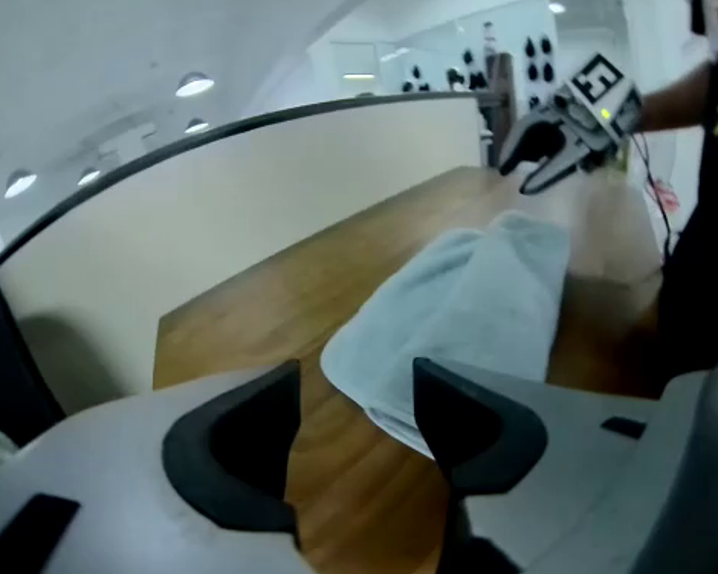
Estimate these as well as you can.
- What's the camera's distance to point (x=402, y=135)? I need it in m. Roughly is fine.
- 0.55 m.
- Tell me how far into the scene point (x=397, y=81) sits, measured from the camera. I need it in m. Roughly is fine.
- 2.87 m.
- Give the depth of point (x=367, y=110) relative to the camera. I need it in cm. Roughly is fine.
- 46 cm.
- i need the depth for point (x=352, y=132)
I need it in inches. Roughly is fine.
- 18 in.
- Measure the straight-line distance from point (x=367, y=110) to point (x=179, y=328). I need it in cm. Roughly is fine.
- 61 cm.
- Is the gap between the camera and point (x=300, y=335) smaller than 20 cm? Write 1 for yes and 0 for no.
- 0
